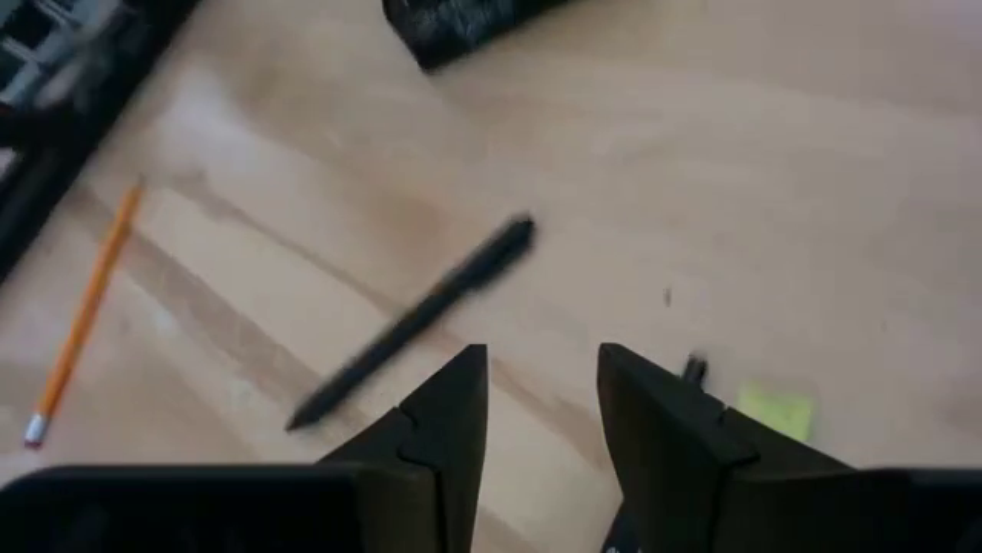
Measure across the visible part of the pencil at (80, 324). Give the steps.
Real size ≈ 18.0 cm
Edges: (30, 446), (139, 185)
Size in pixels = sqrt((139 - 30)^2 + (446 - 185)^2) = 283 px
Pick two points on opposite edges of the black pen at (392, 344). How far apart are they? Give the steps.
Real size ≈ 14.0 cm
Edges: (294, 430), (533, 223)
Size in pixels = sqrt((533 - 294)^2 + (430 - 223)^2) = 316 px
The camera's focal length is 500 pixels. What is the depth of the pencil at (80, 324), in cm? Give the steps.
Distance = focal length * real size / size in pixels = 500 * 18.0 / 283 = 31.8 cm
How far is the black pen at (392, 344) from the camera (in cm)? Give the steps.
Distance = focal length * real size / size in pixels = 500 * 14.0 / 316 = 22.2 cm
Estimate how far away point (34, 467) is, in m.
0.291
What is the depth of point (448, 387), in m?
0.081
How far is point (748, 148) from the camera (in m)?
0.185
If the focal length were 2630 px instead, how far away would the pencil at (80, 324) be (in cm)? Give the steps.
Distance = focal length * real size / size in pixels = 2630 * 18.0 / 283 = 167.3 cm
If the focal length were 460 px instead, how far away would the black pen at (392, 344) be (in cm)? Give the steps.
Distance = focal length * real size / size in pixels = 460 * 14.0 / 316 = 20.4 cm
